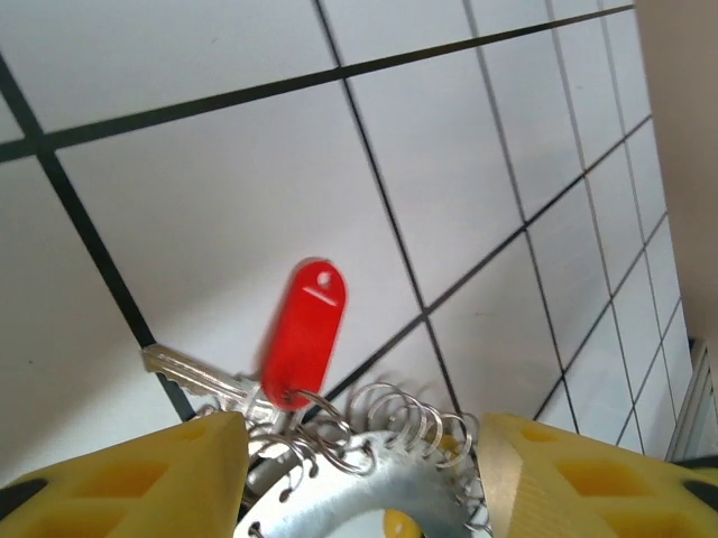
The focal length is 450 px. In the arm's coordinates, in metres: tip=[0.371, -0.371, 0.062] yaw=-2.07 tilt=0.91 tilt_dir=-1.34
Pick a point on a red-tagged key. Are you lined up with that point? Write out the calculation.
Red-tagged key: pixel (303, 334)
Going straight down, the gripper lands at: (243, 399)
Gap right in the image ~ 0.019 m
Gap up in the image ~ 0.018 m
Image right, in the arm's axes = (cos(yaw), sin(yaw)) = (cos(-2.07), sin(-2.07)) = (-0.479, -0.878)
Image up, in the arm's axes = (-sin(yaw), cos(yaw)) = (0.878, -0.479)
Move = gap right * image right + gap up * image up = 0.019 * (-0.479, -0.878) + 0.018 * (0.878, -0.479) = (0.007, -0.025) m
Goal = tip + move = (0.371, -0.371) + (0.007, -0.025) = (0.378, -0.396) m
Distance to move = sqrt(0.007**2 + (-0.025)**2) = 0.026 m
Lined up (within 0.02 m)? 0.026 >= 0.02, so no
